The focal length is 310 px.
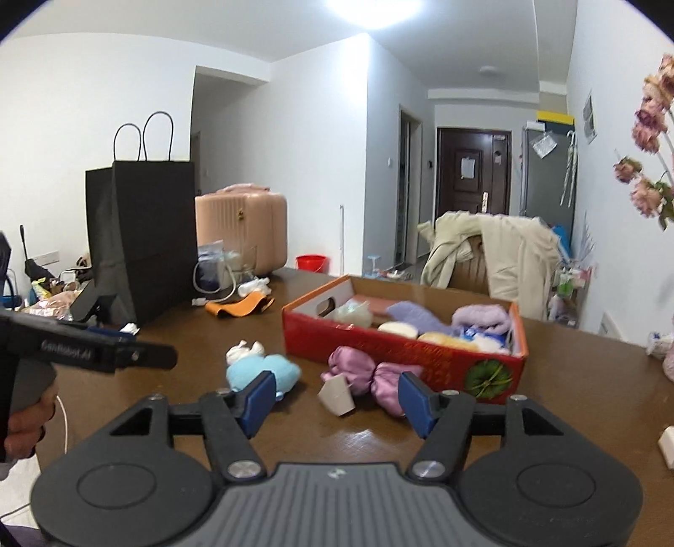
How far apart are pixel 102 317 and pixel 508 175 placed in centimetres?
479.6

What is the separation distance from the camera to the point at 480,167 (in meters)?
4.00

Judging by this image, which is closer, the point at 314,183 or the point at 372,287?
the point at 372,287

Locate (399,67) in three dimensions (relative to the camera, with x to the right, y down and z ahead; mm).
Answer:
(721, -2817, 2896)

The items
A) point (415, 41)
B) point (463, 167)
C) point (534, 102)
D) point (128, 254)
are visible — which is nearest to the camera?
point (128, 254)

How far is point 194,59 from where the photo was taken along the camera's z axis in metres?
2.16

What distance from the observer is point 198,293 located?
711 millimetres

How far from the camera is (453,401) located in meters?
0.09

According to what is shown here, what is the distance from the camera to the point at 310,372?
16.31 inches

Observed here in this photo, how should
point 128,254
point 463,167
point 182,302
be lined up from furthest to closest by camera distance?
point 463,167
point 182,302
point 128,254

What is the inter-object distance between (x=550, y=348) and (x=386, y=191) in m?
3.06

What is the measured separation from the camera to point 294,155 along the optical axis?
3128 mm

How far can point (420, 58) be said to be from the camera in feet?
8.87

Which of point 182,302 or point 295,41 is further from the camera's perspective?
point 295,41

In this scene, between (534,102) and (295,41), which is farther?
(534,102)

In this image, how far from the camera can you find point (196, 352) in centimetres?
44.8

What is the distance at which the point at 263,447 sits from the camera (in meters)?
0.28

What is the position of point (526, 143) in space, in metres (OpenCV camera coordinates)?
(1.736, -1.486, 2.232)

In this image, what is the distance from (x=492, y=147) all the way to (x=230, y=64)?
144.69 inches

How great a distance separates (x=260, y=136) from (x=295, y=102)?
648 millimetres

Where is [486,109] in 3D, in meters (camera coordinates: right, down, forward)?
(2.167, -2.866, 3.577)

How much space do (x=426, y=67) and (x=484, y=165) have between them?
1.72 meters

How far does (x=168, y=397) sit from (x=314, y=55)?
11.883ft
